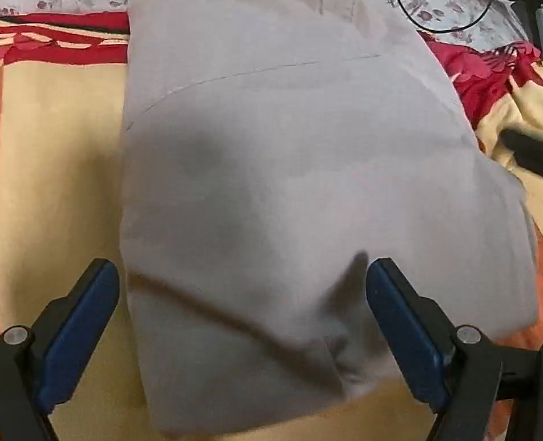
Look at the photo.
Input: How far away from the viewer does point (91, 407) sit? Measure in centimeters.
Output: 12.1 centimetres, roughly.
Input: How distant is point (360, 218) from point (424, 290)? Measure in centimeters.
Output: roughly 4.0 centimetres
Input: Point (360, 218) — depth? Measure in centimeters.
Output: The depth is 13.2 centimetres.
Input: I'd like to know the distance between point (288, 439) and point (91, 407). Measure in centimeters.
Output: About 9.0 centimetres.
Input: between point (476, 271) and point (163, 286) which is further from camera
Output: Point (476, 271) sits farther back.
